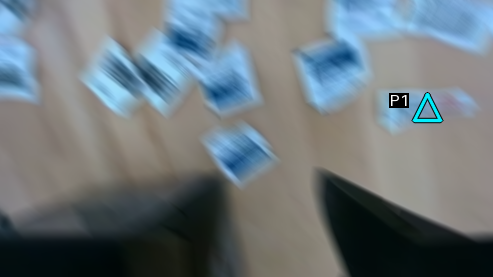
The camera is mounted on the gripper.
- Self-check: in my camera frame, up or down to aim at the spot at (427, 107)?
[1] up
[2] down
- 1
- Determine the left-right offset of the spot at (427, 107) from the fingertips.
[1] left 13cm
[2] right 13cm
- 2
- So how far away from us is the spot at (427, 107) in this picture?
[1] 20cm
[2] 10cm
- 1
